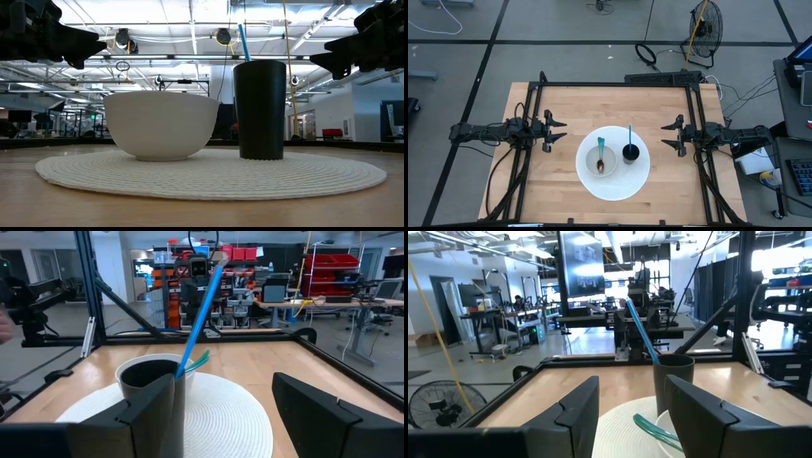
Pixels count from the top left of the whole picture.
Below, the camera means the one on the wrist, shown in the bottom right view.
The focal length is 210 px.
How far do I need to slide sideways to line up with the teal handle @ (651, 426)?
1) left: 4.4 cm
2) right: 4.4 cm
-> 2
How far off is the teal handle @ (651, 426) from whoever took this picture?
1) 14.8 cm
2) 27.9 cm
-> 2
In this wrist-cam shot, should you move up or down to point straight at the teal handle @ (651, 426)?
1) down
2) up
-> 1
